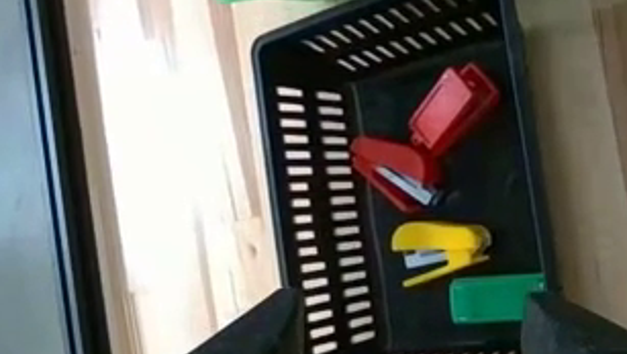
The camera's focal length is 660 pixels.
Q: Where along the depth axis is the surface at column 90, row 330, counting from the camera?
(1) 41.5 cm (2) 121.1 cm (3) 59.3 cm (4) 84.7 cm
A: 1
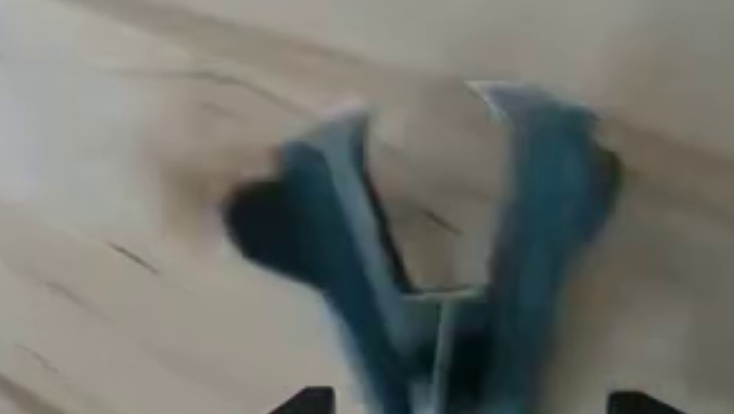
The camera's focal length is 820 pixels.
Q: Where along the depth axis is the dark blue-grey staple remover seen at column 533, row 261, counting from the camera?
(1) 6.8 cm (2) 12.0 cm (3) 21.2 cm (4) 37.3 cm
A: 2
